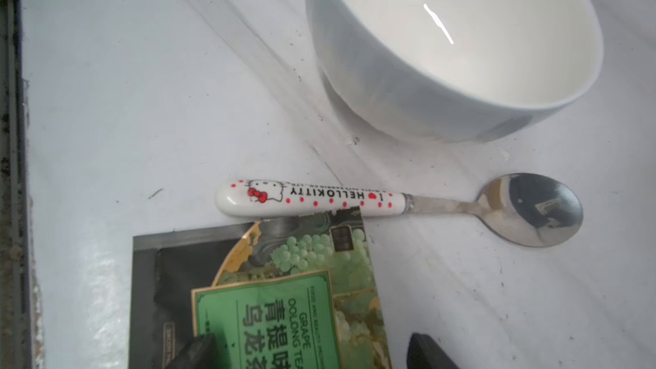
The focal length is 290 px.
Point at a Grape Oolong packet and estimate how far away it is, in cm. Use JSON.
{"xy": [268, 308], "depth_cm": 10.2}
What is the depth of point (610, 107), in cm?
21.2
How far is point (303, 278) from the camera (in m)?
0.11
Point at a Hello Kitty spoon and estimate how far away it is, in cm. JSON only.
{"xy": [312, 197], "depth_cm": 12.0}
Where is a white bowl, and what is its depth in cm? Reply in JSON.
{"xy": [358, 83], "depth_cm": 10.2}
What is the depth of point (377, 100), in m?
0.10
